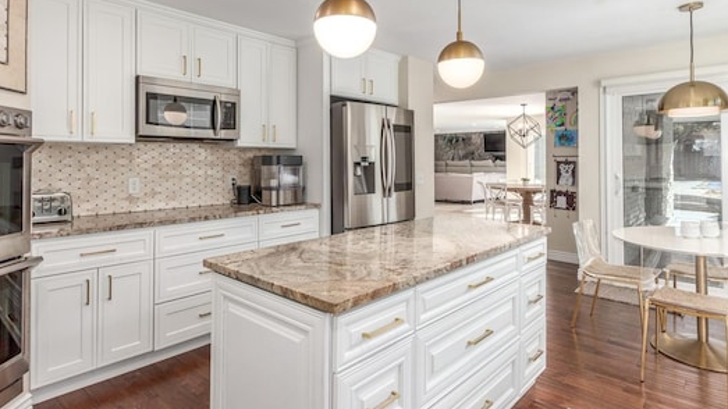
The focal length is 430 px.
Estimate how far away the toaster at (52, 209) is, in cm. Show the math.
Endpoints: (31, 207), (72, 207)
True span ≈ 24.1 cm
Span in pixels = 72 − 31 = 41 px
Depth = focal length × true span / span in pixels = 430 × 24.1 / 41 = 252.8 cm
